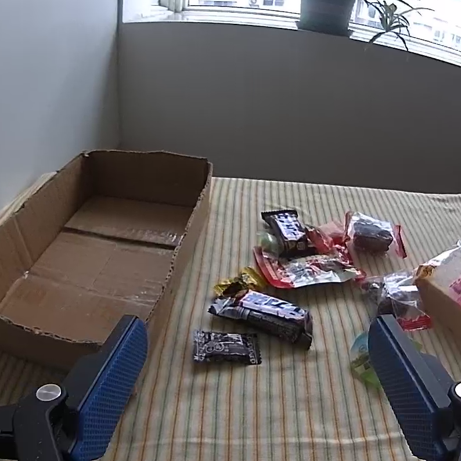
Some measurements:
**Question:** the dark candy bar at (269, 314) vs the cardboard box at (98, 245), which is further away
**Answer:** cardboard box

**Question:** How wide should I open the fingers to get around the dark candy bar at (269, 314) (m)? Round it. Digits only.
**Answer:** 0.03

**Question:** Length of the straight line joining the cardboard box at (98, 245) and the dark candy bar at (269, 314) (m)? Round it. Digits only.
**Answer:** 0.19

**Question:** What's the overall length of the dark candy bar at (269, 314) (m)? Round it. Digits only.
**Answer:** 0.08

